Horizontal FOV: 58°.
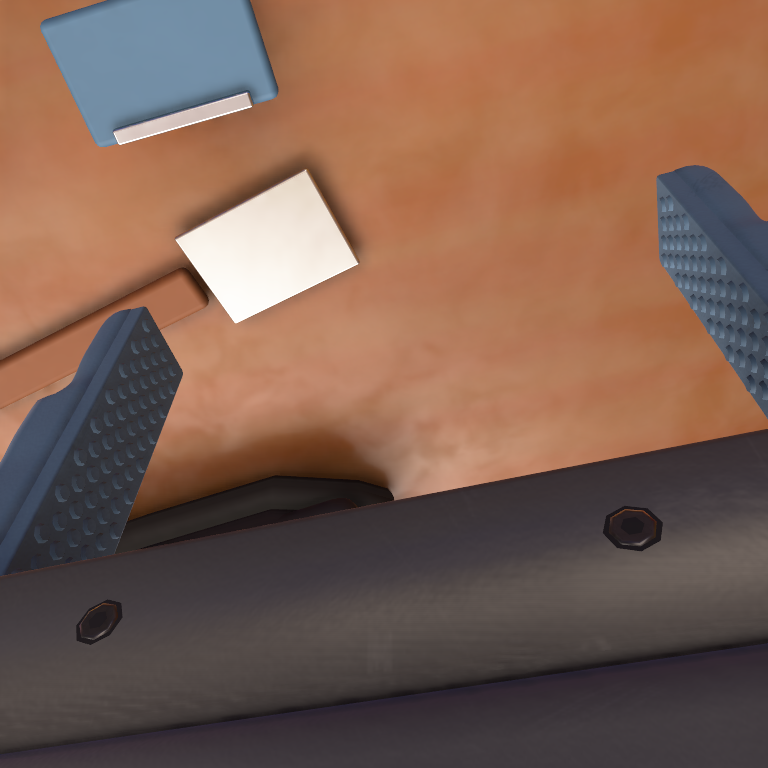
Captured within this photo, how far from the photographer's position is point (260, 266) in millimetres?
369

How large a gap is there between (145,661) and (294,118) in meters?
0.315

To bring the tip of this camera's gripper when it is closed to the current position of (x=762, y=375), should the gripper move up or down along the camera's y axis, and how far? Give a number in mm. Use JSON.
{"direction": "down", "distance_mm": 21}

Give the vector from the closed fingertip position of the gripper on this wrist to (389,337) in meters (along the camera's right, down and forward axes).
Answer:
(0.000, -0.005, 0.255)

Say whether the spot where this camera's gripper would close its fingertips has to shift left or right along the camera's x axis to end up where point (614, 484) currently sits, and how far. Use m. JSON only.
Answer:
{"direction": "right", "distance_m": 0.018}

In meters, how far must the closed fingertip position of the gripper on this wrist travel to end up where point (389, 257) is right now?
0.232

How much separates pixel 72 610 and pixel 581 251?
1.170ft

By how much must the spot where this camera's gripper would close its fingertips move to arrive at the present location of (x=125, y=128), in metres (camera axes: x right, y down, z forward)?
(-0.101, -0.075, 0.110)

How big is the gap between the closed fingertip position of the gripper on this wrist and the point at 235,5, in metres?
0.155

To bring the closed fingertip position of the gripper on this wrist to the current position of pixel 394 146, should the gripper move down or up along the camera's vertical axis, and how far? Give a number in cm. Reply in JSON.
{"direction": "up", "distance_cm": 9.7}

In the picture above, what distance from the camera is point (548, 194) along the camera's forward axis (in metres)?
0.363

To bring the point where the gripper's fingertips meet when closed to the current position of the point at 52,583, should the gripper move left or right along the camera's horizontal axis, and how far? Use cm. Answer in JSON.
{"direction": "left", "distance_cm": 3.8}

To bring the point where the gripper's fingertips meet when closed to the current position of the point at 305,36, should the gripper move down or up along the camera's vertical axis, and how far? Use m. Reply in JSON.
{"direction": "up", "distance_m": 0.137}

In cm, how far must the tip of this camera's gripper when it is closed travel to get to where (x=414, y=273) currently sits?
23.7

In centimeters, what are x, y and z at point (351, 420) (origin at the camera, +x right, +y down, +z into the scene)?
(-2.1, 2.3, 43.9)

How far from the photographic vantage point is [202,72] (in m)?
0.254

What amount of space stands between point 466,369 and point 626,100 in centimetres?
16.9

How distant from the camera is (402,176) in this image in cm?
35.4

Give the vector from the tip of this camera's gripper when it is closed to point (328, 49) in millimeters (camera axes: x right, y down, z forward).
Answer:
(-29, -133, 168)

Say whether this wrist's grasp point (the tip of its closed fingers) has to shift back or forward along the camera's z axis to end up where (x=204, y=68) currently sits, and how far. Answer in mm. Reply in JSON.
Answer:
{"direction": "forward", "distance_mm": 103}
